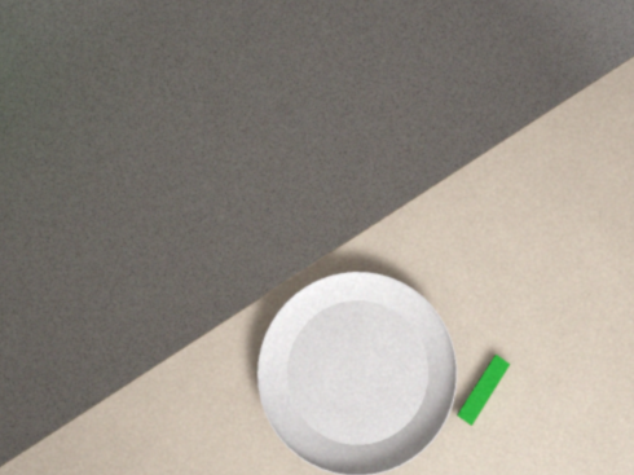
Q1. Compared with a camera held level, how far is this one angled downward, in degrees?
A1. 73

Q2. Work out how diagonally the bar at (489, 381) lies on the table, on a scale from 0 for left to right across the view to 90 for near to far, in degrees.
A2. 53

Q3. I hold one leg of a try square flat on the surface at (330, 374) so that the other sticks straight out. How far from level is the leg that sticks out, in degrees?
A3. 90

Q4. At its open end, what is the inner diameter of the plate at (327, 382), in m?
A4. 0.17

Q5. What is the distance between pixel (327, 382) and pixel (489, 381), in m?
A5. 0.14

